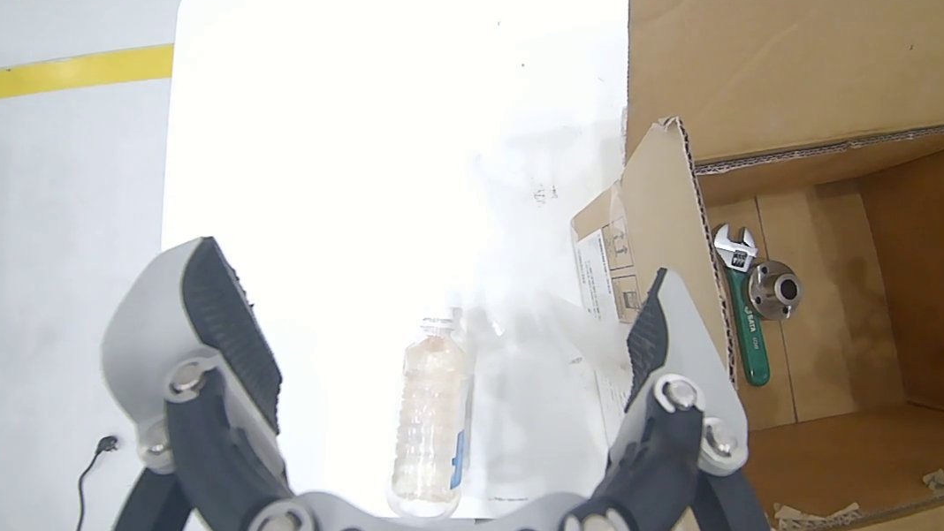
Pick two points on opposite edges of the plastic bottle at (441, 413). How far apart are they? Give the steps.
Physical size ≈ 6.7 cm
Endpoints: (400, 409), (469, 416)
Size in the image = √((469 − 400)² + (416 − 409)²) = 69 px
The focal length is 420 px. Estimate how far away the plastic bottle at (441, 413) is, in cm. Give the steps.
Distance = focal length × physical size ÷ size in the image = 420 × 6.7 ÷ 69 = 40.8 cm
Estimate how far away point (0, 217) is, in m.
1.138
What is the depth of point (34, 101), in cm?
117.4
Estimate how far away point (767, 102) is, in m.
0.245
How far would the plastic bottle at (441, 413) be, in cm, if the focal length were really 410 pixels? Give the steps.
Distance = focal length × physical size ÷ size in the image = 410 × 6.7 ÷ 69 = 39.8 cm
